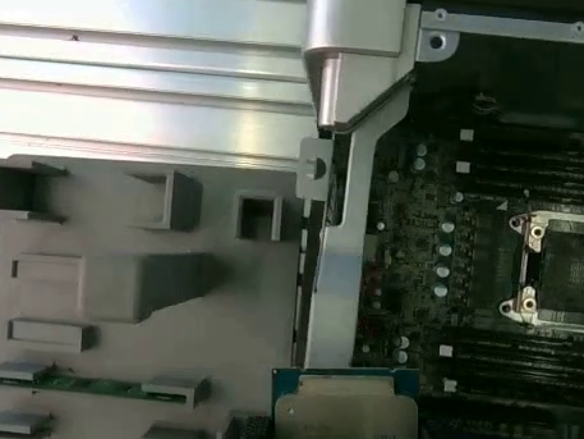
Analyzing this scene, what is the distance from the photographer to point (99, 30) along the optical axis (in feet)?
1.24

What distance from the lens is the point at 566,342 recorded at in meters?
0.31

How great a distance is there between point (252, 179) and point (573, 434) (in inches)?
10.66

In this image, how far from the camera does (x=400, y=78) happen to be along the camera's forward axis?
0.19 metres

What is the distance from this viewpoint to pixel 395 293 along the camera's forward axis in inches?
12.90

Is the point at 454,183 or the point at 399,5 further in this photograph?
the point at 454,183

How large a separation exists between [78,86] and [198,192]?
4.82 inches

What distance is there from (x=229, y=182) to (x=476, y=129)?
16.9cm

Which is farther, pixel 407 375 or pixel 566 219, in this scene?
pixel 566 219

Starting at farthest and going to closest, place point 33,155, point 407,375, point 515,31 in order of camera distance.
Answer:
point 33,155, point 515,31, point 407,375

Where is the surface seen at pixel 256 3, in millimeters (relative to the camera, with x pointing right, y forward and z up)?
(-25, 366, 153)

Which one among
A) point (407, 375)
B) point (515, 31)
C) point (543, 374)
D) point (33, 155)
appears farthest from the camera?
point (33, 155)

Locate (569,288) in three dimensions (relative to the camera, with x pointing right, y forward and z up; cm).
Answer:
(17.8, 31.4, -4.4)

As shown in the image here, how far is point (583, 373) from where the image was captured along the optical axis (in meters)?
0.31

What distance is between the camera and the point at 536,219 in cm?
32.0

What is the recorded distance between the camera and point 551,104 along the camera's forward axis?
27.9cm

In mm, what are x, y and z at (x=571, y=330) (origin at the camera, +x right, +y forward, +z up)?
(180, 314, -72)

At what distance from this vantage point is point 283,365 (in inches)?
13.60

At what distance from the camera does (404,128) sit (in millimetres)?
335

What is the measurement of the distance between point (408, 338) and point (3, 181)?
0.29 meters

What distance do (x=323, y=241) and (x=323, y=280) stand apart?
19 millimetres

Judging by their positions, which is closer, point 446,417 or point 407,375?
point 407,375

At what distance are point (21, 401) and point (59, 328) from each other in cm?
6.7
